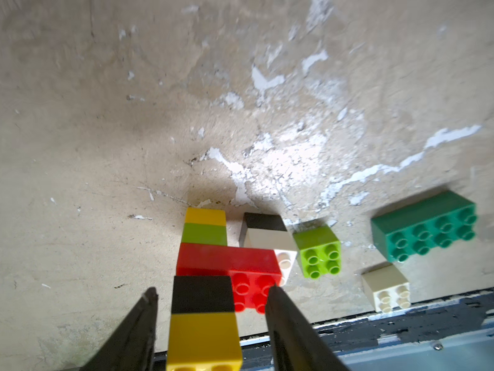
Operator: Where's the yellow square lego brick near (203, 343) relative to you, gripper frame, all three ways?
Robot: left: 0.6 centimetres, then down: 1.1 centimetres, then back: 1.1 centimetres
Operator: How far off are the gripper fingertips from the dark green brick near (436, 222)?
A) 18.1 centimetres B) 8.3 centimetres C) 39.3 centimetres
Robot: A
